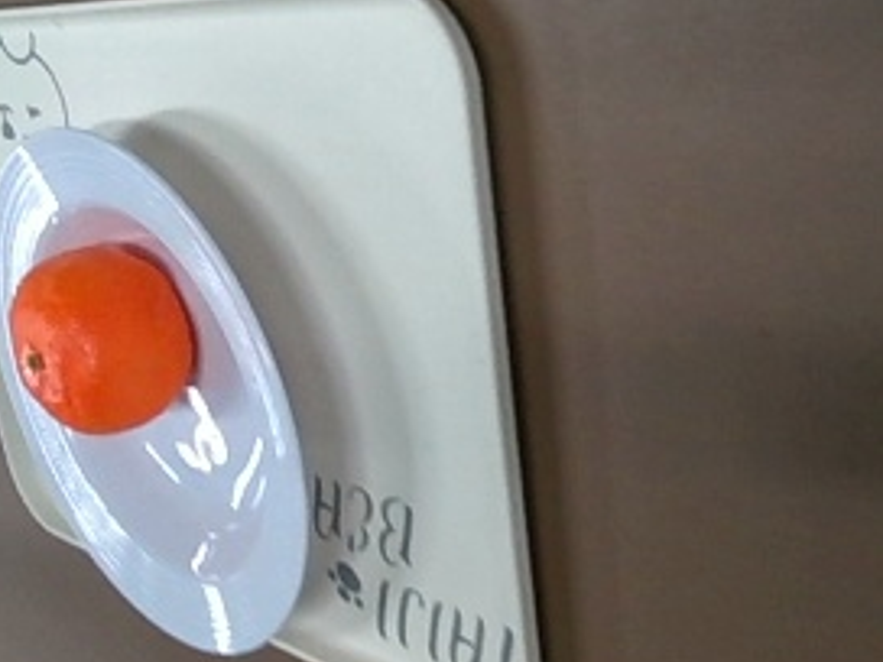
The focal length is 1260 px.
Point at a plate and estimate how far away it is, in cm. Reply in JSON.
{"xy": [186, 504], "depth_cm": 54.8}
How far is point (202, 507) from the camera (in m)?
0.542
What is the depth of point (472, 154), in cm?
36.2
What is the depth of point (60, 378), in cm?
48.1
